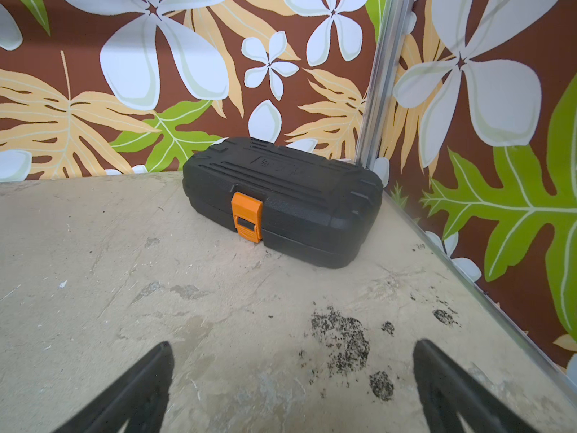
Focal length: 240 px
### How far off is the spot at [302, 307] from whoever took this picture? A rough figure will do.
9 inches

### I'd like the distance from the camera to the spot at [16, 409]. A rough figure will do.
7 inches

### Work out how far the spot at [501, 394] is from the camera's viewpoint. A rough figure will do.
7 inches

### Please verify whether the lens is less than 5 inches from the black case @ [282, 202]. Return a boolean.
false

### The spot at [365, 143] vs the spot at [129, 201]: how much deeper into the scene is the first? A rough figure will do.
6 inches

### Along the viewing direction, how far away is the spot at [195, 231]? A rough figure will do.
12 inches

